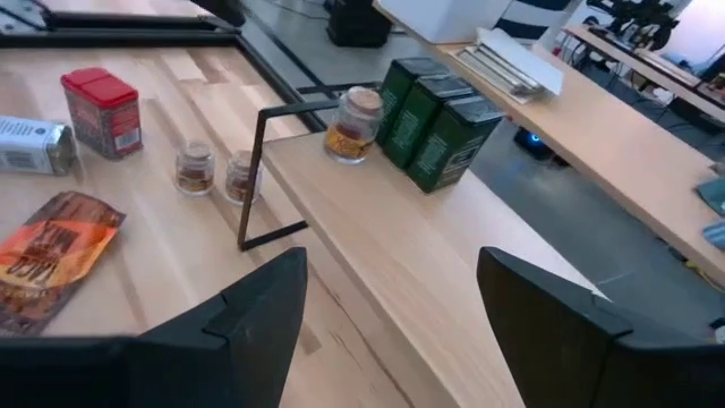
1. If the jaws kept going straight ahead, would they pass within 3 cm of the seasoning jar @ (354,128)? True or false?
True.
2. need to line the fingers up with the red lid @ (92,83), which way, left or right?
Confirmed: left.
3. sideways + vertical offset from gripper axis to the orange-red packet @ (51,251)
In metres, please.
Go 0.286 m to the left and 0.100 m down.
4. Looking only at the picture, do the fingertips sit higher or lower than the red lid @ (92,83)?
In the picture, the fingertips appear lower than the red lid @ (92,83).
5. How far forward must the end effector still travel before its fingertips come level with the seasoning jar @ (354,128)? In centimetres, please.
Approx. 21.3 cm.
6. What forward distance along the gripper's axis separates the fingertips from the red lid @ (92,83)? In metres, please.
Approx. 0.312 m.
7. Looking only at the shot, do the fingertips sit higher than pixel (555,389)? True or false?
True.
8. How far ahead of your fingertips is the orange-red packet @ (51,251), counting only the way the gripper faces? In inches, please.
Around 7.5 in to go.
